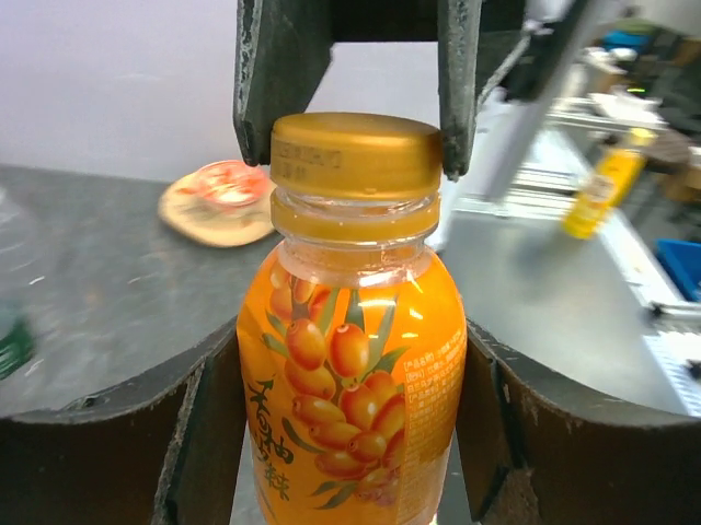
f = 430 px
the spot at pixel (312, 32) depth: 117 millimeters.
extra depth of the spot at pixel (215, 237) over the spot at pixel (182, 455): 583 millimeters.
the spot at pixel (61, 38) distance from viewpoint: 632 millimeters.
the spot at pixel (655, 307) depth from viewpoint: 721 millimeters.
